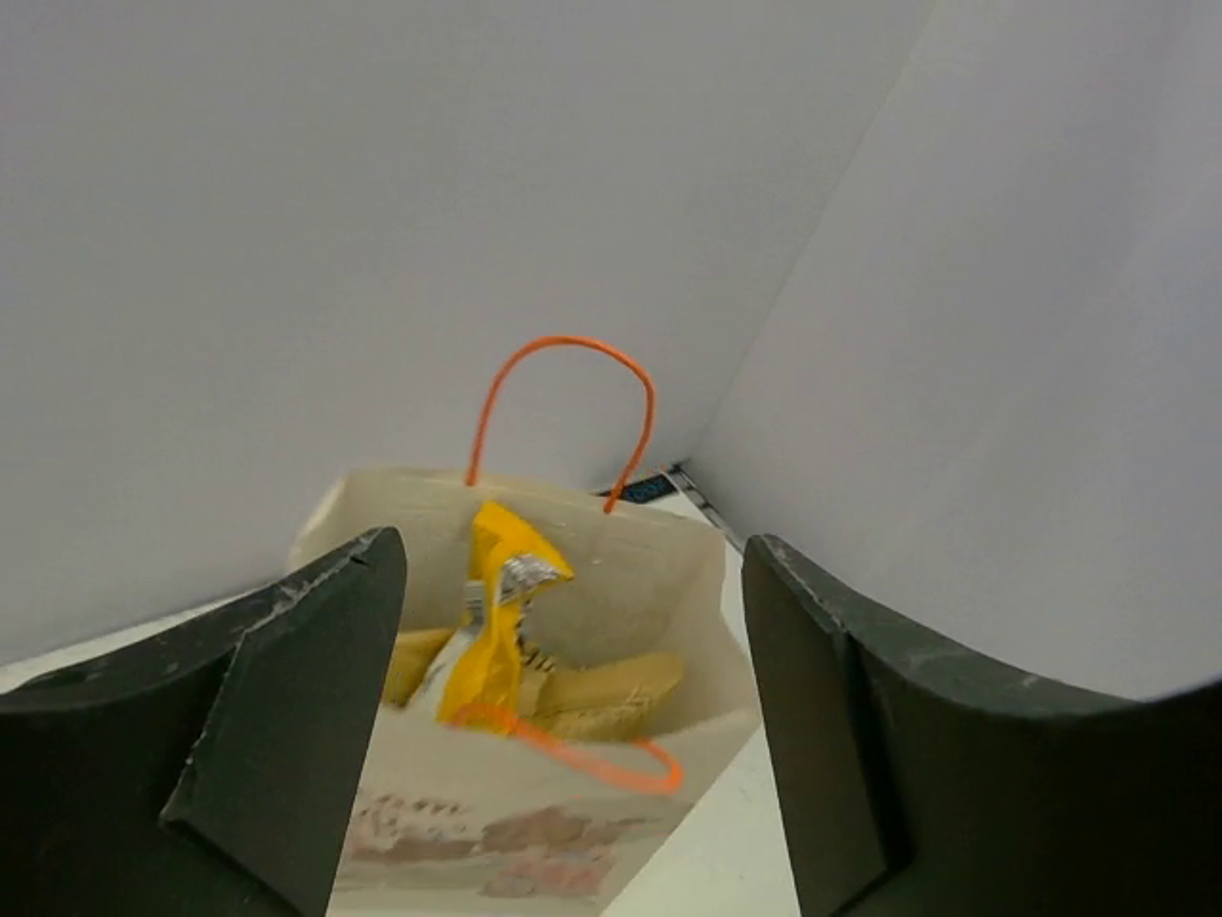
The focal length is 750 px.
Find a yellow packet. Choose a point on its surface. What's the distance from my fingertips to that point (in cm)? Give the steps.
Where the fingertips would meet: pixel (569, 550), depth ≈ 14.9 cm
Yellow packet: pixel (516, 564), depth ≈ 36.2 cm
Ahead = object depth - fingertip depth = 36.2 - 14.9 = 21.3 cm
Right of the fingertips ≈ -3.3 cm
Down from the fingertips ≈ 3.1 cm
Distance = √(ahead² + right² + down²) = √(21.3² + (-3.3)² + 3.1²) = 21.8 cm
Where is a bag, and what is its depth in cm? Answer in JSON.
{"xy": [472, 822], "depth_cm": 36.4}
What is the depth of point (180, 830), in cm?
7.3
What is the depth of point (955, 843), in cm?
6.3
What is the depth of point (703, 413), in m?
0.849
